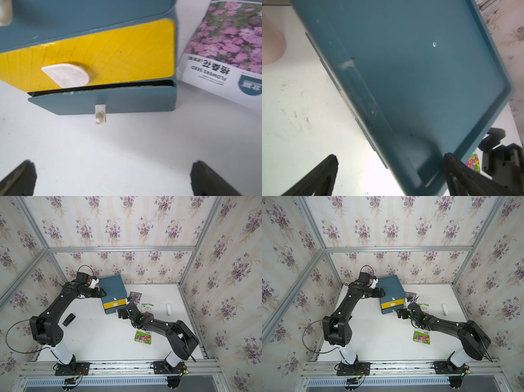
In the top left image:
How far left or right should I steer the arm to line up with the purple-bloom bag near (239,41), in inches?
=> 7 inches right
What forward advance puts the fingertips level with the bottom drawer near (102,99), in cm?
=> ~10 centimetres
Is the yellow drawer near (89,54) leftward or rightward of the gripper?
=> left
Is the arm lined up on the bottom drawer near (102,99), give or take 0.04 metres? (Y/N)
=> Y
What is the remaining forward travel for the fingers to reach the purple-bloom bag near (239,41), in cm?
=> ~16 centimetres
